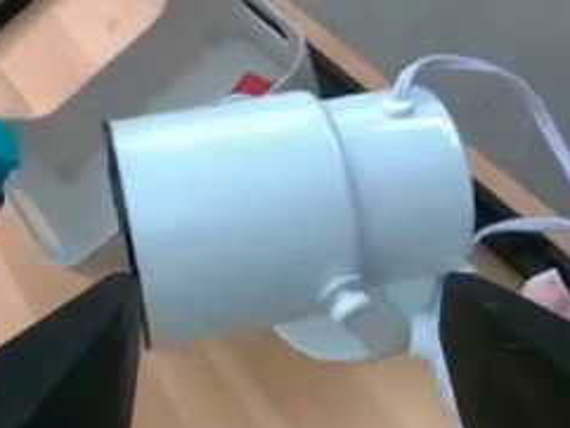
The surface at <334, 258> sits 13 inches from the camera.
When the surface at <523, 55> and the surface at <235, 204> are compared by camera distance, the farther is the surface at <523, 55>.
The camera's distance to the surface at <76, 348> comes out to 3 inches.
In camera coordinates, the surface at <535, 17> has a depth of 59 inches.
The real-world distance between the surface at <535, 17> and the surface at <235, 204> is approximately 53 inches.
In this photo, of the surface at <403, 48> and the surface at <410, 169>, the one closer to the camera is the surface at <410, 169>.
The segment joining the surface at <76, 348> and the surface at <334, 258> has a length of 10 inches.
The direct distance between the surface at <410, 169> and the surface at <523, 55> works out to 49 inches.
